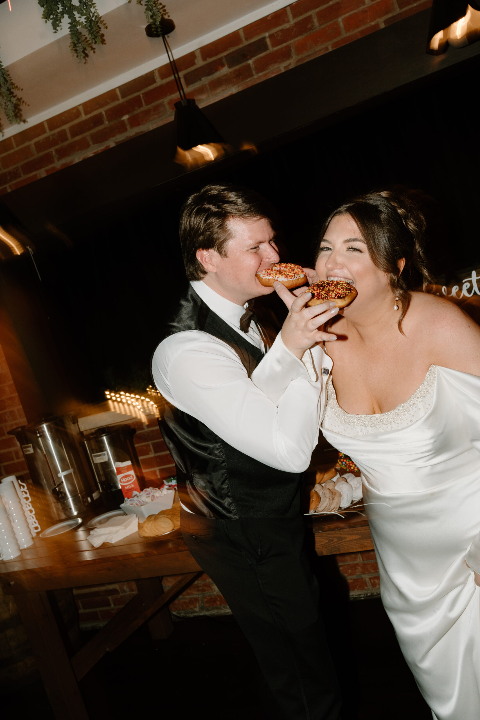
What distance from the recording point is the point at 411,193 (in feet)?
8.29

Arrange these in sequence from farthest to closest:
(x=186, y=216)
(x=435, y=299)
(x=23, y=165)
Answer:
(x=23, y=165), (x=186, y=216), (x=435, y=299)

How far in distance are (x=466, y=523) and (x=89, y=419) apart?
2.66 metres

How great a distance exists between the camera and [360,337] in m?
1.77

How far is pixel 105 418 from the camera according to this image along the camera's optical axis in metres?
3.29

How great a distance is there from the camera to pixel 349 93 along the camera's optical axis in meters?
2.54

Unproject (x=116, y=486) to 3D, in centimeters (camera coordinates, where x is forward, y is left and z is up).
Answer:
(296, 83, -86)

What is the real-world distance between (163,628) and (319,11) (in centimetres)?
422

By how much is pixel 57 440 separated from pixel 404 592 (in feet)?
7.65

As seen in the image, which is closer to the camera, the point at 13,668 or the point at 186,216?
the point at 186,216

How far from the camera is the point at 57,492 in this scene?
2.90m

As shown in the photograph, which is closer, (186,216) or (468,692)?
(468,692)

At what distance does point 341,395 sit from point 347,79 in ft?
6.40

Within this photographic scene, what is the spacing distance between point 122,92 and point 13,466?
2995 millimetres

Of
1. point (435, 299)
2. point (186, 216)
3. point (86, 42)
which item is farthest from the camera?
point (86, 42)

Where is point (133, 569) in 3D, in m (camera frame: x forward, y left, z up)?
(2.25, 0.54, -1.08)

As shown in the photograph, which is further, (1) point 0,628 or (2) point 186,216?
(1) point 0,628

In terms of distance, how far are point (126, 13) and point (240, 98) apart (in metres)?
0.77

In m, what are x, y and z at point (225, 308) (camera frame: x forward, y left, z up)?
(1.84, 0.06, 0.22)

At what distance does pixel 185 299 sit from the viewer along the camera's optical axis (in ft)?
6.14

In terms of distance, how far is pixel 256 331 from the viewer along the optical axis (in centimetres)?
203

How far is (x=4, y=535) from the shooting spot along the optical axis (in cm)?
261

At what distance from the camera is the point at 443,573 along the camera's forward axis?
1.52 metres
